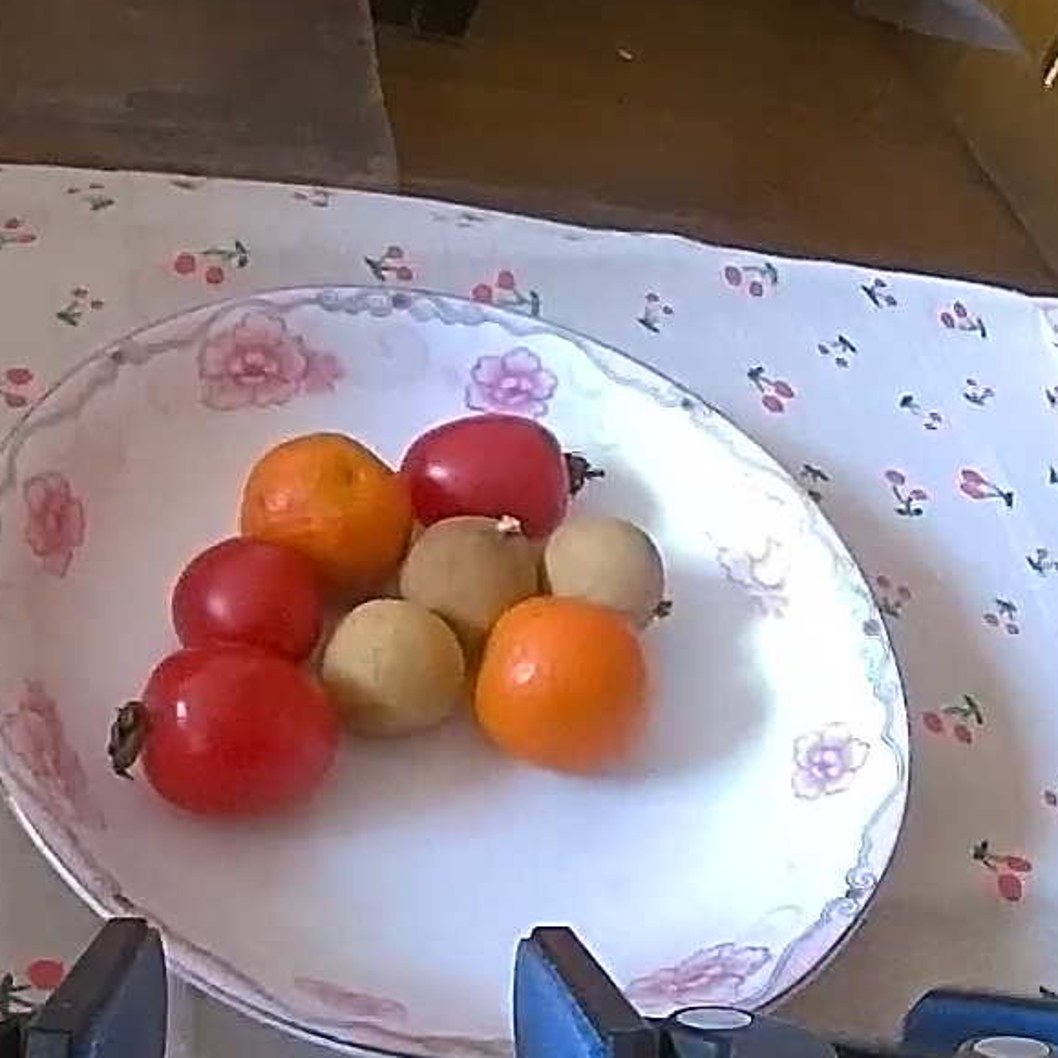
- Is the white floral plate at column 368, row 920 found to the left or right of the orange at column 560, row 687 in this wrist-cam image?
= left
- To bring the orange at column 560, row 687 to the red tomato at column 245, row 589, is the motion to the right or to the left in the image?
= left
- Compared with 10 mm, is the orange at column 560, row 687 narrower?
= no
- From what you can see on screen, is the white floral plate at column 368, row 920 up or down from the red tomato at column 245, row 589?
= down
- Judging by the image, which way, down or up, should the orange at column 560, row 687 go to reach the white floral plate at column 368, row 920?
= down
